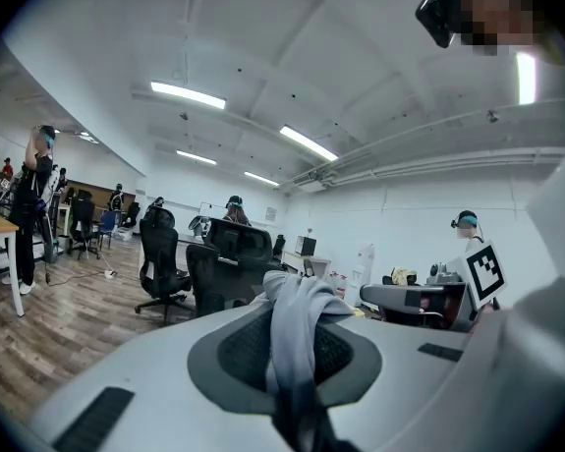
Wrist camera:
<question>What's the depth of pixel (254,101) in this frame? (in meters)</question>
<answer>2.544 m</answer>
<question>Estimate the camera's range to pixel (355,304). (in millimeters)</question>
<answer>2774 mm</answer>
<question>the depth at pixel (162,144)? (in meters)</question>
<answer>3.932 m</answer>
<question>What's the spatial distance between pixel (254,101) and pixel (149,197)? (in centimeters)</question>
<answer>472.7 cm</answer>
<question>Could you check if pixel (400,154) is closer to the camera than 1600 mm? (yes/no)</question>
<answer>no</answer>
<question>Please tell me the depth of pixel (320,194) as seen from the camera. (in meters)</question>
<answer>4.892 m</answer>
